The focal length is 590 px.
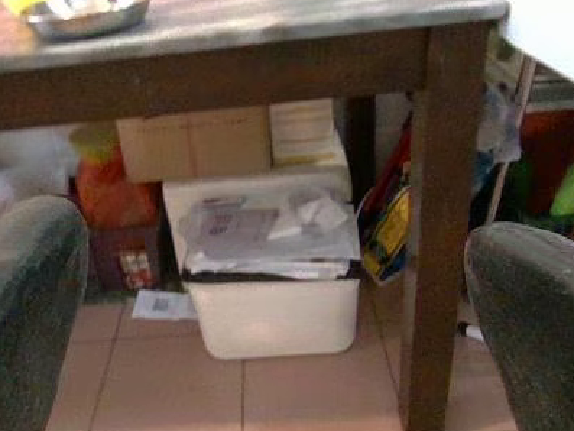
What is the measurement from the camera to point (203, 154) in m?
1.182

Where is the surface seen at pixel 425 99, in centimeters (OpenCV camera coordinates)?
(15.4, -13.1, 66.7)

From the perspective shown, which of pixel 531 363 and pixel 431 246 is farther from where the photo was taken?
pixel 431 246

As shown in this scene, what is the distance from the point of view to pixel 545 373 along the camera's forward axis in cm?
8.2

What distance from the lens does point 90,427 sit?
1.065m

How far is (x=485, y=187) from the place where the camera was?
1.062m

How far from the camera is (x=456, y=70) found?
2.118ft

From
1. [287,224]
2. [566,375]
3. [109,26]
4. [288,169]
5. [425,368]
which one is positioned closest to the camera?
[566,375]

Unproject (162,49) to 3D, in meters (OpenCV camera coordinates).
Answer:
(-0.127, -0.170, 0.592)

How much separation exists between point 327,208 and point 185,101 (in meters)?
0.477

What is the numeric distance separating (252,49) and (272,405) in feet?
2.301

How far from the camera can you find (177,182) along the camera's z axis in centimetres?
120.4

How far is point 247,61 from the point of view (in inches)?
24.33

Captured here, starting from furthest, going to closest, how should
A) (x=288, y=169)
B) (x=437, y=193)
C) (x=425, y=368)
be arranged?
(x=288, y=169) > (x=425, y=368) > (x=437, y=193)

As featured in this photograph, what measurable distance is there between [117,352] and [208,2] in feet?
2.603

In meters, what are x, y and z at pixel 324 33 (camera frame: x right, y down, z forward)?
(0.037, -0.183, 0.592)

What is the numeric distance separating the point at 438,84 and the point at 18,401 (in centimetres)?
63.8

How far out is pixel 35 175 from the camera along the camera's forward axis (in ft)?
4.426

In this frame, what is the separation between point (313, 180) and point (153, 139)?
0.327 m

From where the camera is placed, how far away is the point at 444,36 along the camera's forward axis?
2.039 ft

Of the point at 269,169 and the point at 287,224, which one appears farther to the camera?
the point at 269,169

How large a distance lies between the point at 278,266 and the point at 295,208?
0.430 feet

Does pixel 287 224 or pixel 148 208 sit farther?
pixel 148 208
